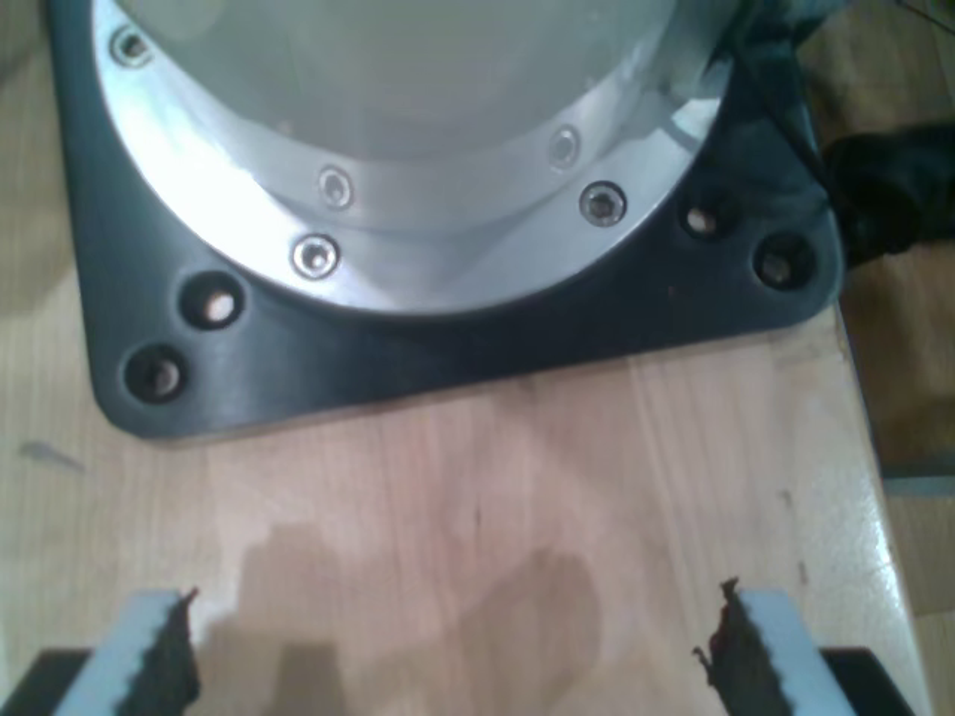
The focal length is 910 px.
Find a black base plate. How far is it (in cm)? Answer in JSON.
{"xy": [293, 357], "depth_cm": 17.6}
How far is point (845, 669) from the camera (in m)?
0.119
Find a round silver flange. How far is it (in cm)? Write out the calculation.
Position in the image: (485, 227)
Edges: (124, 144), (663, 199)
Apparent span = sqrt((663 - 124)^2 + (199 - 144)^2) = 542 px
Physical span: about 10.1 cm
Distance = focal length * physical span / apparent span = 910 * 10.1 / 542 = 17.0 cm
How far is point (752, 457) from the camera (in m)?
0.178
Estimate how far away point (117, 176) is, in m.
0.179
